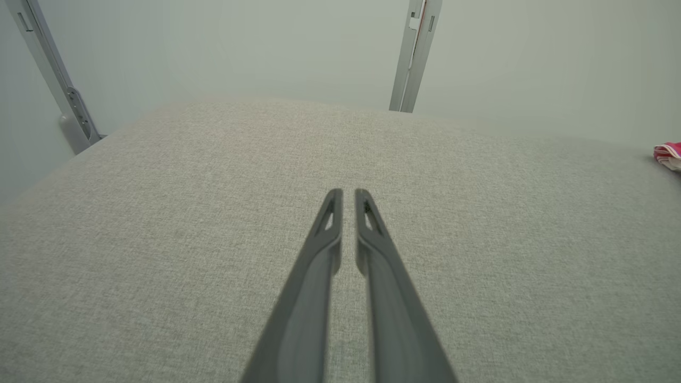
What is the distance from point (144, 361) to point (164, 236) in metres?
0.09

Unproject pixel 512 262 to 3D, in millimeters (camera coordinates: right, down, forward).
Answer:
(139, 66, 208)

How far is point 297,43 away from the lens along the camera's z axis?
694mm

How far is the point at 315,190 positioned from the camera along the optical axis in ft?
0.83

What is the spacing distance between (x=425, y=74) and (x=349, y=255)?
0.68 m

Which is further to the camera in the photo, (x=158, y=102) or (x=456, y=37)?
(x=158, y=102)

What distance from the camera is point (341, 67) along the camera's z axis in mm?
727

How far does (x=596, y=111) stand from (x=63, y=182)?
3.938 feet

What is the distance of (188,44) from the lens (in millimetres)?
706

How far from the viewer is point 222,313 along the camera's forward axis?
16.5 centimetres

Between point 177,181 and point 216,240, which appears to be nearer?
point 216,240

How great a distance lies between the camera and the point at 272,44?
0.70 metres

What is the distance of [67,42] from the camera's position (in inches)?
27.54

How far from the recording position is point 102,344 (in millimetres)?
146

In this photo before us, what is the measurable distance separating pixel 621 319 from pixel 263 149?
35.5cm

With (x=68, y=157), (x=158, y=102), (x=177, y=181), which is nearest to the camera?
(x=177, y=181)

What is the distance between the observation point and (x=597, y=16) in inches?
24.28

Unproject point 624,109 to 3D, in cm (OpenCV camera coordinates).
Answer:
(86.7, -21.8, 75.2)

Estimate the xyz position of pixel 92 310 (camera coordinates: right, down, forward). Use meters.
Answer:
(-0.163, 0.085, 0.159)

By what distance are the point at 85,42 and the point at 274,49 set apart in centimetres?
55.8

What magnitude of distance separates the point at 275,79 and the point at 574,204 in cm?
73.4

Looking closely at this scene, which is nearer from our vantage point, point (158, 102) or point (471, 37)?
point (471, 37)

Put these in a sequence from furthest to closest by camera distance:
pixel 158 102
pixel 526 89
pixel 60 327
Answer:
1. pixel 158 102
2. pixel 526 89
3. pixel 60 327
